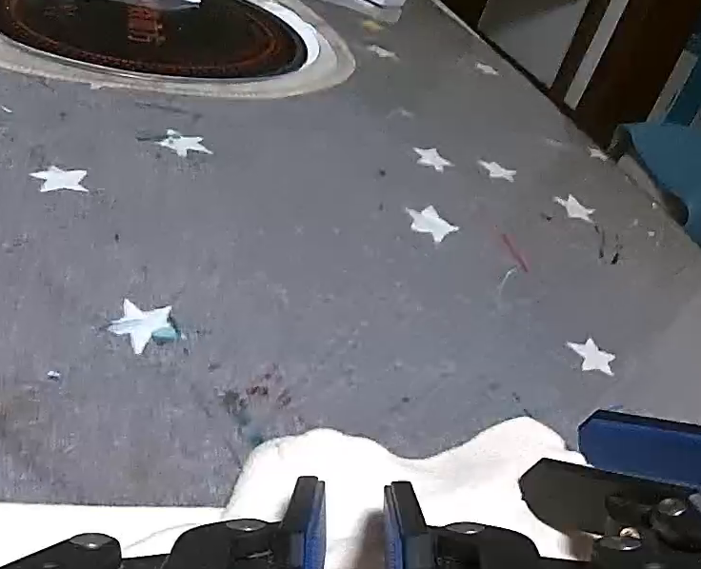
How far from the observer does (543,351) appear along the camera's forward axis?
0.917 ft

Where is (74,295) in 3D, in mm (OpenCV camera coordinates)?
(-90, 3, 220)

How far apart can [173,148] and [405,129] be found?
15.6cm

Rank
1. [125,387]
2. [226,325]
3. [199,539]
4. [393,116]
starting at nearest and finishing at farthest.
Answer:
[199,539], [125,387], [226,325], [393,116]

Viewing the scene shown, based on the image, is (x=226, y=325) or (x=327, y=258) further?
(x=327, y=258)

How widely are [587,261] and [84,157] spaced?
0.835 feet

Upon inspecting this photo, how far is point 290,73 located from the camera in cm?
44.7

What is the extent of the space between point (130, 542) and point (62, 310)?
90 millimetres

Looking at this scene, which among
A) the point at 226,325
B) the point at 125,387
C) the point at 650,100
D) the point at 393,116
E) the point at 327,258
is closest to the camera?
the point at 125,387

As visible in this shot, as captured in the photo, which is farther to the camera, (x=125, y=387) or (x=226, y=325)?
(x=226, y=325)

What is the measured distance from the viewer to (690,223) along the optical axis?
1.144 metres

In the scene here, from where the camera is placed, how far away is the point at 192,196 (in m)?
0.288

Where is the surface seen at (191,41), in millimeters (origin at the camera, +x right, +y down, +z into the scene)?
(-106, -165, 450)

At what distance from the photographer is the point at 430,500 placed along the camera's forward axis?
0.192 m

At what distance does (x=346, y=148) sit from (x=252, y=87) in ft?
0.262

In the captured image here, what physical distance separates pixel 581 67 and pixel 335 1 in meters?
2.185

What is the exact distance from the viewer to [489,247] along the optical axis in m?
0.333

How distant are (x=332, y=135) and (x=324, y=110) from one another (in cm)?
3.3

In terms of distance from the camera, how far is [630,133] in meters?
1.253

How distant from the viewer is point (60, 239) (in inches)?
9.45

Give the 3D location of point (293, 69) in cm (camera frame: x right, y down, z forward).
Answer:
(-3.7, -14.3, 45.5)

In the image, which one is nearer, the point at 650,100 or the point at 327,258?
the point at 327,258

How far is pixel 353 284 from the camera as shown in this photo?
0.275 metres
